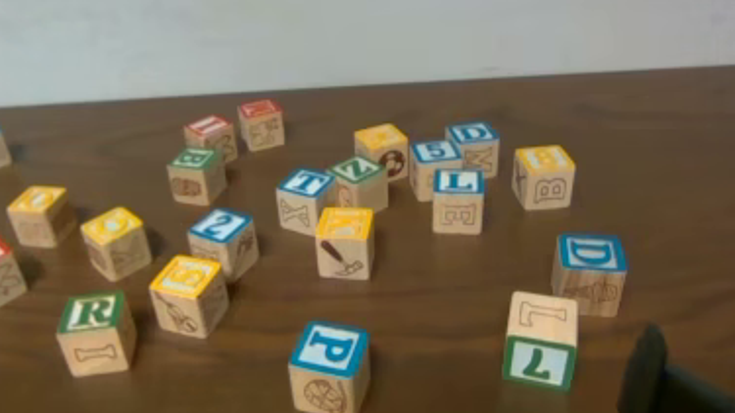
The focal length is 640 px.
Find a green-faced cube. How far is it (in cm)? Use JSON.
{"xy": [97, 335], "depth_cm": 31.5}
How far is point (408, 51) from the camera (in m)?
0.596
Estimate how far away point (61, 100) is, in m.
0.649
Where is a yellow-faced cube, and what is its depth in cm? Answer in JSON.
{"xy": [541, 163], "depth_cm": 40.4}
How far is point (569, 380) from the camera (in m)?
0.289
